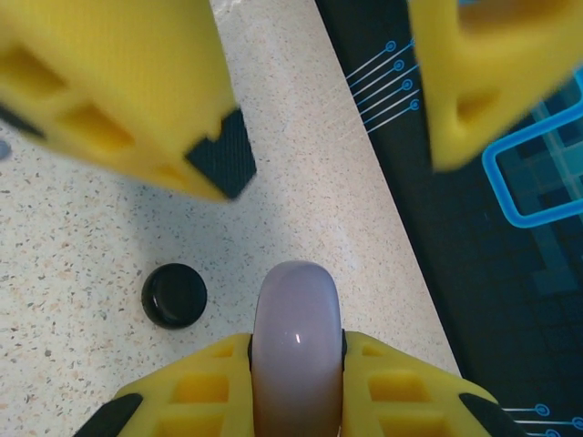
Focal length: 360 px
Order the surface at (276, 282) and the black case at (173, 295) by distance to the camera: which is closest?
surface at (276, 282)

Which sits further from the lens, the surface at (231, 114) or the surface at (238, 20)?
surface at (238, 20)

From this vantage point, how far off is the surface at (71, 228)? Use centimeters.
24.2

Report the depth value at the surface at (281, 310). Use centimeters.
7.8

How much distance lies between the surface at (91, 250) and the black case at (173, 295), point to point? Use centimeters.
6.4

Looking at this photo, what's the depth of the surface at (512, 138)? Use centimeters.
50.4

